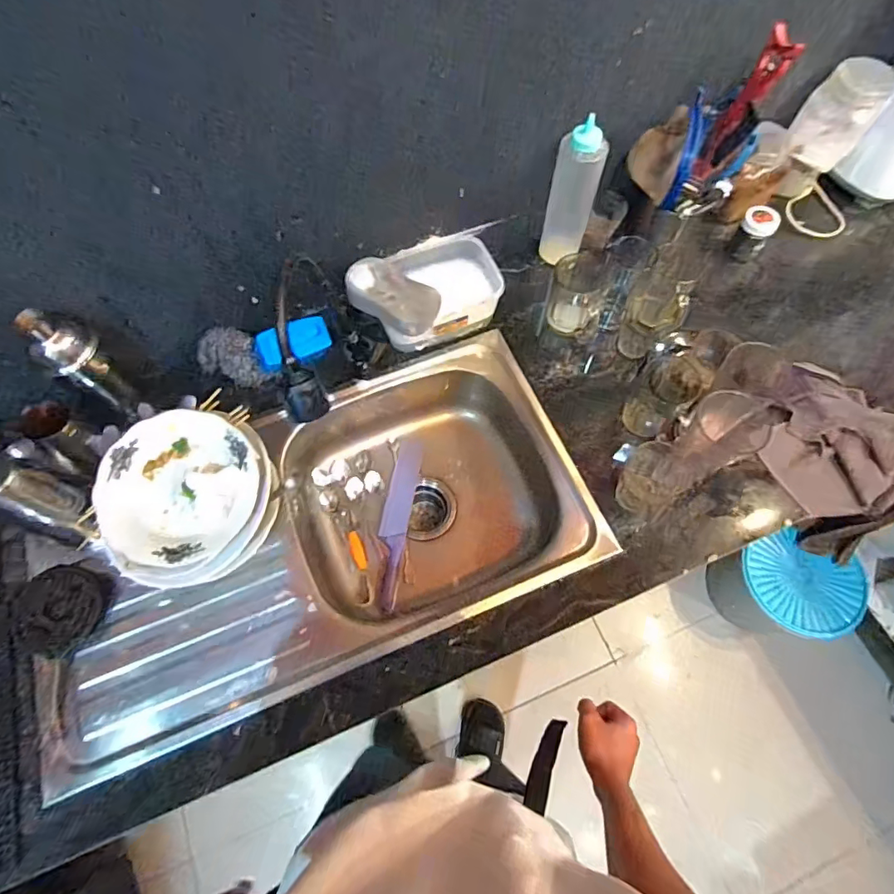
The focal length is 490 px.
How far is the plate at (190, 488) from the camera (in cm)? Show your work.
Edges: (92, 490), (261, 490)
Actual size across the view ≈ 20.5 cm
Size in the image = 261 − 92 = 169 px
Depth = focal length × actual size ÷ size in the image = 490 × 20.5 ÷ 169 = 59.4 cm
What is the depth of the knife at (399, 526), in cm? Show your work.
Edges: (412, 439), (380, 608)
Actual size across the view ≈ 28.3 cm
Size in the image = √((412 − 380)² + (608 − 439)²) = 172 px
Depth = focal length × actual size ÷ size in the image = 490 × 28.3 ÷ 172 = 80.6 cm
